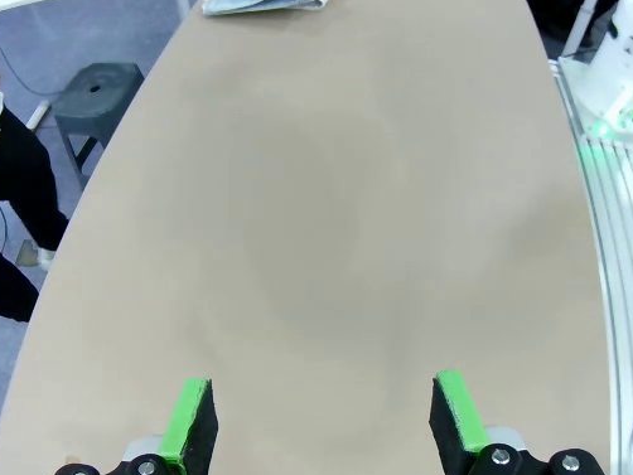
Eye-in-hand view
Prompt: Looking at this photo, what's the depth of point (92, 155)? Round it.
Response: 165 cm

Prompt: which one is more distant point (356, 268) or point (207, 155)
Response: point (207, 155)

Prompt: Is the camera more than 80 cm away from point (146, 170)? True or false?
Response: false

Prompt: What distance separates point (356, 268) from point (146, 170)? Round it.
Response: 27 cm

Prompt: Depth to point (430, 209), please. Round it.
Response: 48 cm

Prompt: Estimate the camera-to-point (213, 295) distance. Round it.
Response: 43 cm

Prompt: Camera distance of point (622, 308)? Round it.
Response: 56 cm

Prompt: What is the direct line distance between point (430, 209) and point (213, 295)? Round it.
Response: 24 cm

